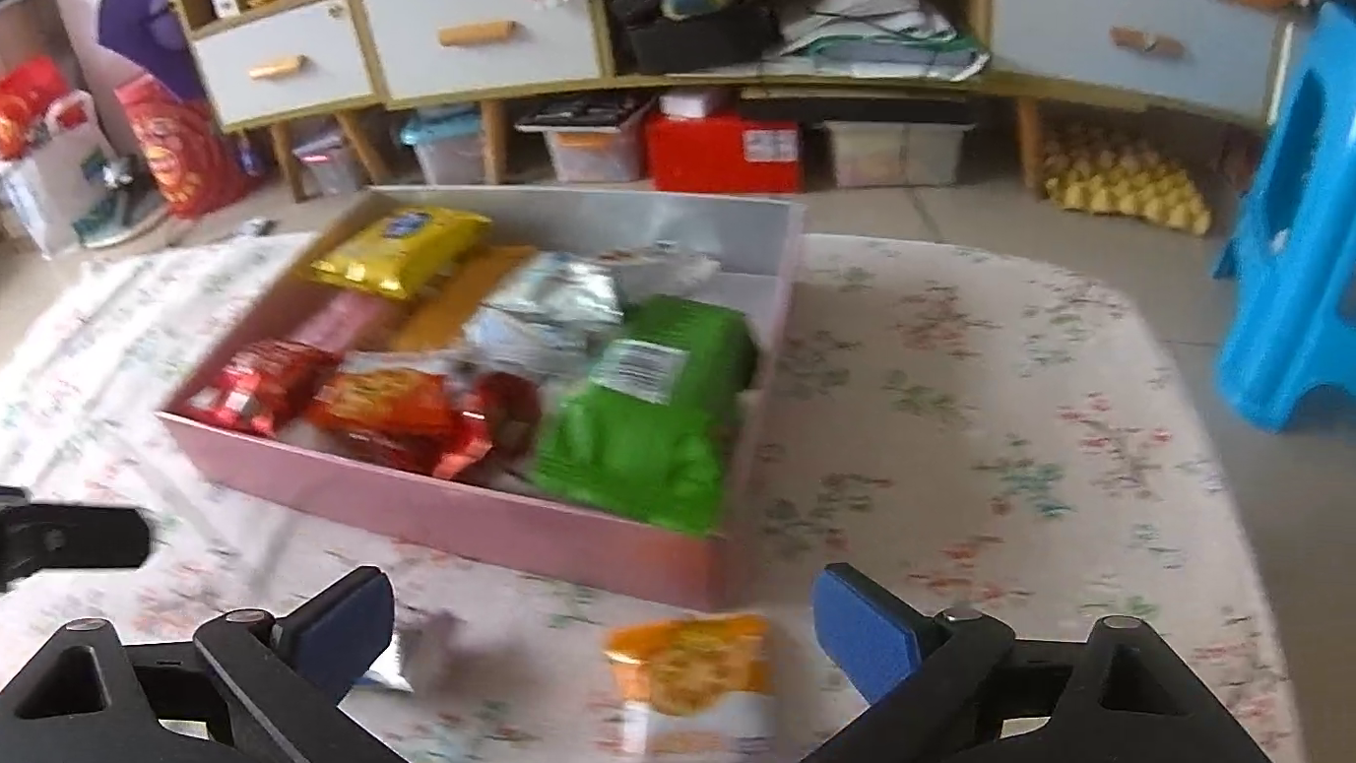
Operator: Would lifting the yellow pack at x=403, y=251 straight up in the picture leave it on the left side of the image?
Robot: Yes.
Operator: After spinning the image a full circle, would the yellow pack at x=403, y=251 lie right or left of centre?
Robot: Left.
